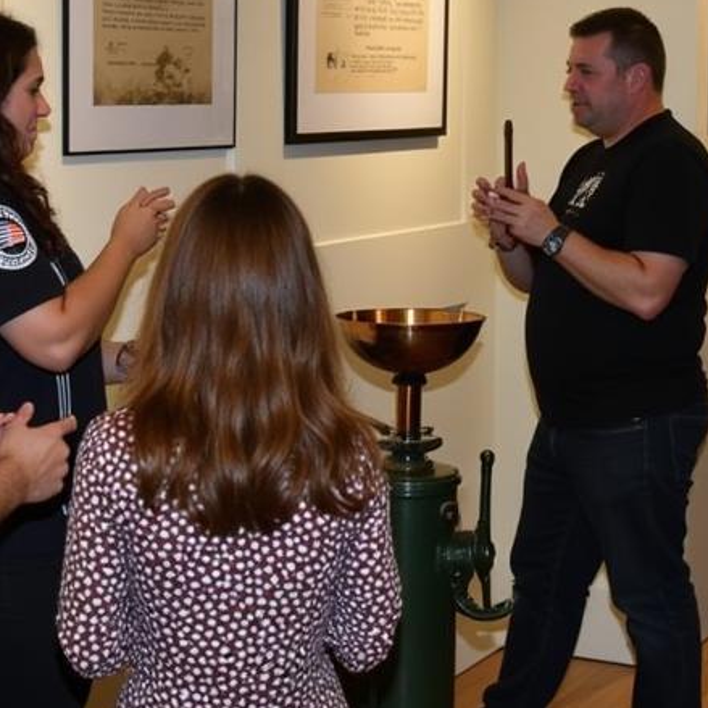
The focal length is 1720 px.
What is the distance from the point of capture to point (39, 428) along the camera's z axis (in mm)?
2160

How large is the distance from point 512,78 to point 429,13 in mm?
484

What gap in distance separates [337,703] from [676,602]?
1779mm

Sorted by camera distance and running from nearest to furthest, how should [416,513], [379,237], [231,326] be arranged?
[231,326], [416,513], [379,237]

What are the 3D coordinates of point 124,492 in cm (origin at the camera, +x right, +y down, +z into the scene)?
(-25, 15, 190)

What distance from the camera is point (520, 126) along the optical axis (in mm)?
4787

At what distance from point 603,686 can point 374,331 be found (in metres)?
1.74

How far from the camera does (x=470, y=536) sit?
3456 mm

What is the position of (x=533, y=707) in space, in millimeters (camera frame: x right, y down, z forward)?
(414, 814, 3981)

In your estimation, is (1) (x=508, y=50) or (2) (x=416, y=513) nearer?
(2) (x=416, y=513)

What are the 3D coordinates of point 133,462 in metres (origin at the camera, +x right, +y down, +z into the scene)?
(-0.24, 0.12, 1.90)

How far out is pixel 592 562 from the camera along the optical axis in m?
3.88

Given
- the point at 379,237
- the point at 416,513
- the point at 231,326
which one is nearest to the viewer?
the point at 231,326

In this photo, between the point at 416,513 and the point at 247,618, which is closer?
the point at 247,618

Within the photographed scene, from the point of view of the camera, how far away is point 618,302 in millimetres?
3484

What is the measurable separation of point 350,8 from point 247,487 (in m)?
2.33

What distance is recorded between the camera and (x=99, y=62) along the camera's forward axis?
3.18m

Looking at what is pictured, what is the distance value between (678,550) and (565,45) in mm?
1613

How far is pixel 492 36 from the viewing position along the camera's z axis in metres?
4.78

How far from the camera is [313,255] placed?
192 centimetres

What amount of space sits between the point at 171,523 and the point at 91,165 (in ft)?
4.76

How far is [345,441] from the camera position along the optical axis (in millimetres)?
1935
